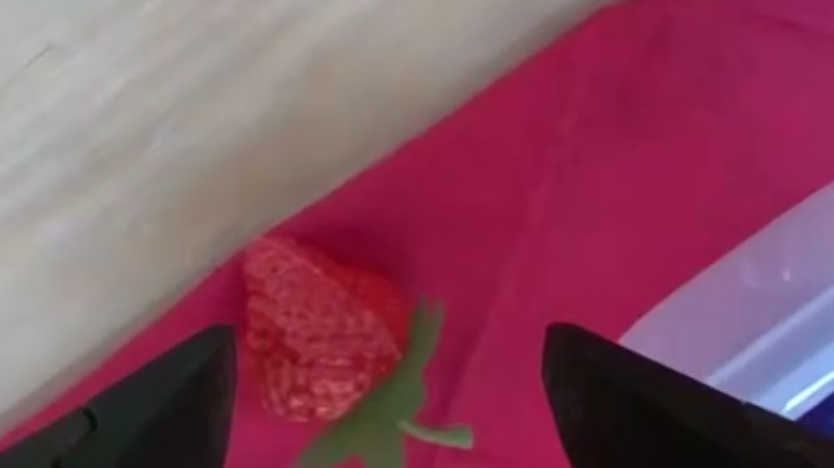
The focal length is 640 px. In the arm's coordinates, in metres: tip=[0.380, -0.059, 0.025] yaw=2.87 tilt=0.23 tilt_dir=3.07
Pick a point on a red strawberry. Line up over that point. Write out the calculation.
Red strawberry: pixel (324, 329)
Spot straight below the gripper: (388, 345)
Offset right in the image ≈ -0.011 m
Offset up in the image ≈ 0.003 m
Image right, in the arm's axes = (cos(yaw), sin(yaw)) = (cos(2.87), sin(2.87)) = (-0.963, 0.268)
Image up, in the arm's axes = (-sin(yaw), cos(yaw)) = (-0.268, -0.963)
Move = offset right × image right + offset up × image up = -0.011 × (-0.963, 0.268) + 0.003 × (-0.268, -0.963) = (0.010, -0.006) m
New position = tip + move = (0.380, -0.059) + (0.010, -0.006) = (0.390, -0.065) m
Distance to move = √(0.010² + (-0.006)²) = 0.012 m
Already lined up (within 0.02 m)? 0.012 < 0.02, so yes
